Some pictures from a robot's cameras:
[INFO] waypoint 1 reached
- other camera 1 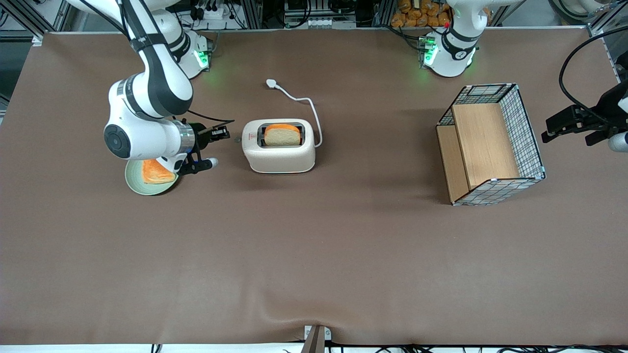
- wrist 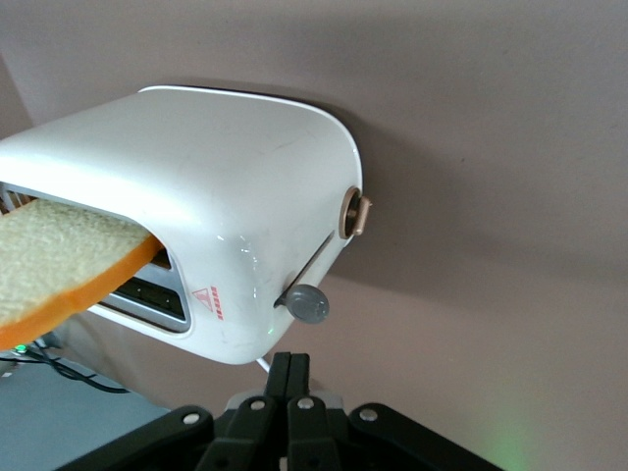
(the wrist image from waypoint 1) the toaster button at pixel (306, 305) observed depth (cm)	19.6
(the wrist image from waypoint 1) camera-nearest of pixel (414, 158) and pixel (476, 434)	pixel (414, 158)
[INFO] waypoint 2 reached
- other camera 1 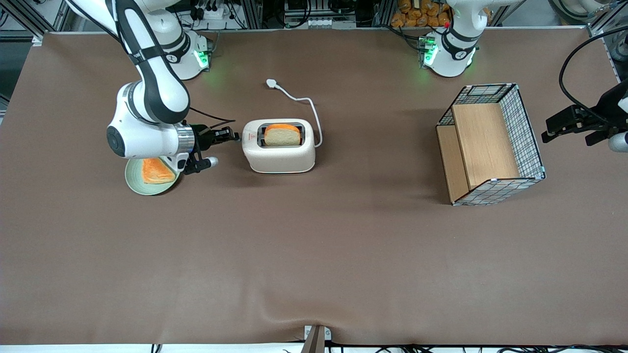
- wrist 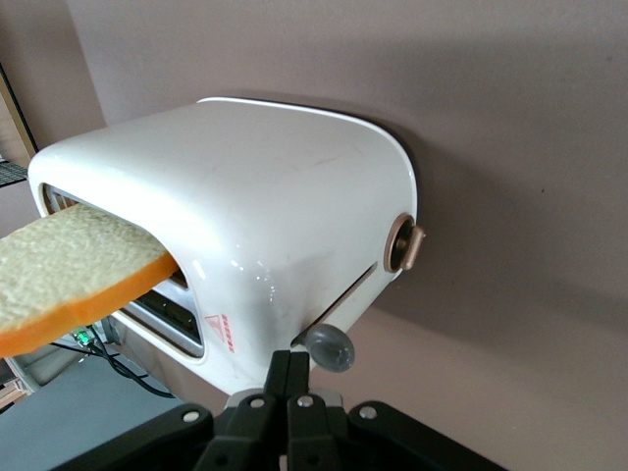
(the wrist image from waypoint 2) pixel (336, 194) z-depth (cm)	19.0
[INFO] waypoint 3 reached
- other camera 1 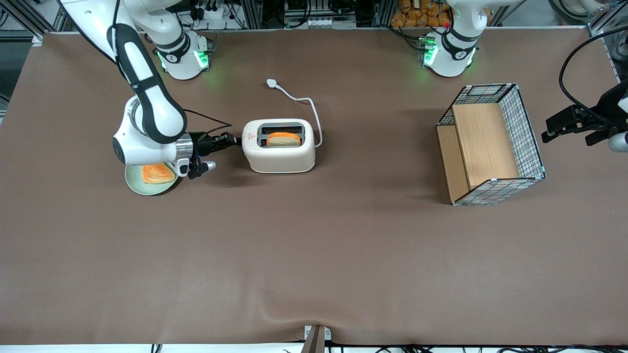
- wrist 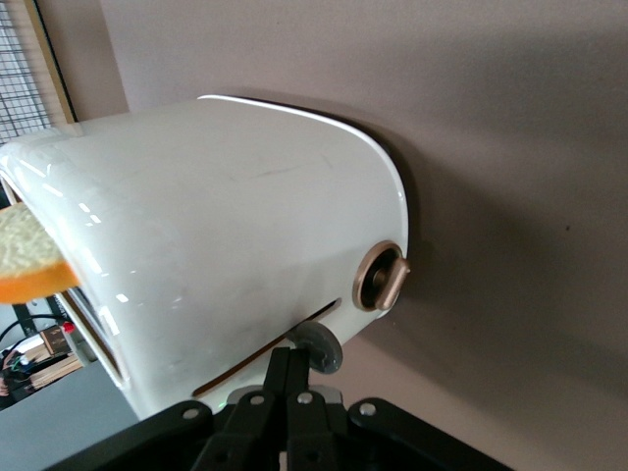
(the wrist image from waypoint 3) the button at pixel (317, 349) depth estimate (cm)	15.2
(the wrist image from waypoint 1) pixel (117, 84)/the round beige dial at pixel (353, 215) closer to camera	round beige dial at pixel (353, 215)
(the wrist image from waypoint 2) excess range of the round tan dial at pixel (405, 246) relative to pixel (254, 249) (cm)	8.4
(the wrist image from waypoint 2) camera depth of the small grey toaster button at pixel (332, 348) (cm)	16.2
